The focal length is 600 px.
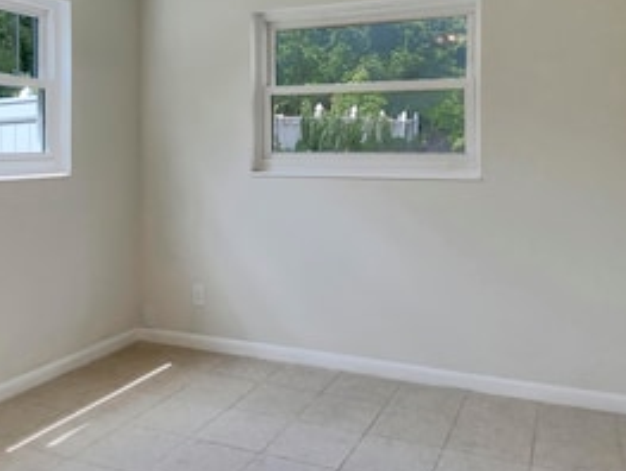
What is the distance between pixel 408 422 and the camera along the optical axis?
2.86 metres

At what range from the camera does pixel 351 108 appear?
11.0ft

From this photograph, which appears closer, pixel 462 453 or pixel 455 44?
pixel 462 453

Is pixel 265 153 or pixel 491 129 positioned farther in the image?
pixel 265 153

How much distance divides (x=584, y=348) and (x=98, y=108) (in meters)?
2.86

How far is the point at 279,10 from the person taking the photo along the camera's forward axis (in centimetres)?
329

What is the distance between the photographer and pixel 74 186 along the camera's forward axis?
3.33m

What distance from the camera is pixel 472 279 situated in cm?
311

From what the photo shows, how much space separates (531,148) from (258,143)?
153 cm

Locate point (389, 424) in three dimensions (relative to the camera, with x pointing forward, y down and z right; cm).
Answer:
(284, 80, 33)

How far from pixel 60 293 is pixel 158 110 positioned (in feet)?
3.99

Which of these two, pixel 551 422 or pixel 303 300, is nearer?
pixel 551 422

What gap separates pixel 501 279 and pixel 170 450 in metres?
1.71

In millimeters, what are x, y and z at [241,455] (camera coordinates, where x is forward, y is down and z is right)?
(2578, 848, -290)

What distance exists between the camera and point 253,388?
3.21 m

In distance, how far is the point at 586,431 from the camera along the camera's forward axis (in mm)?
2787

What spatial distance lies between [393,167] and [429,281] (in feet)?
2.06

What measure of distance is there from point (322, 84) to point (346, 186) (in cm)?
62

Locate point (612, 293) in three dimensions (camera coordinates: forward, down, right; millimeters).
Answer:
(2895, 239, 1392)

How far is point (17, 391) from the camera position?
3113mm

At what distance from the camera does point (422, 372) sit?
3282 millimetres

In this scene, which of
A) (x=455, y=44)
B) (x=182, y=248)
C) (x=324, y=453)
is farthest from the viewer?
(x=182, y=248)

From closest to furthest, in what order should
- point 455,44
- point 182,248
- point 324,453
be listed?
point 324,453, point 455,44, point 182,248
